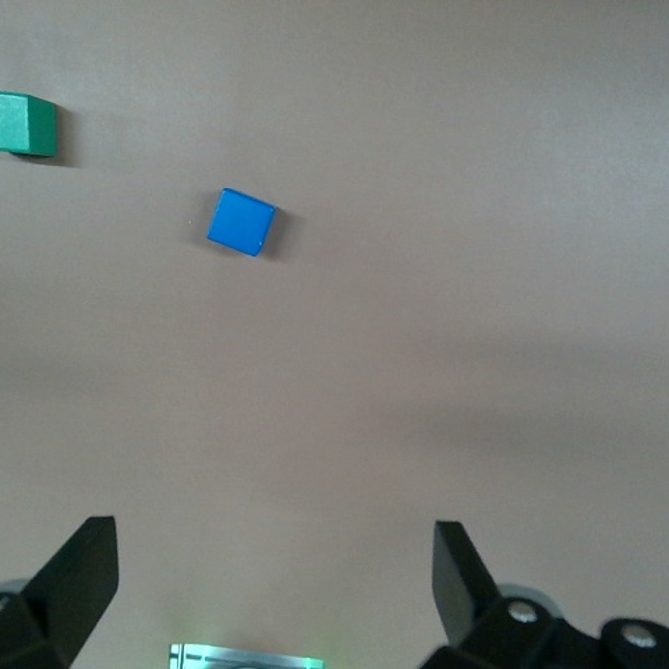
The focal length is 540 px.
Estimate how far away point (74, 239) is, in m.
0.552
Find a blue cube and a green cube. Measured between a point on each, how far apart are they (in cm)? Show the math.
Blue cube: pixel (241, 225), depth ≈ 50.4 cm
Green cube: pixel (14, 121), depth ≈ 47.5 cm
Difference in the image plane ≈ 21.7 cm
Depth difference = 50.4 - 47.5 = 2.9 cm
Distance = √(difference in the image plane² + depth difference²) = √(21.7² + 2.9²) = 21.9 cm
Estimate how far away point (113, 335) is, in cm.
57.7
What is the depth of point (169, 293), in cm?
56.6
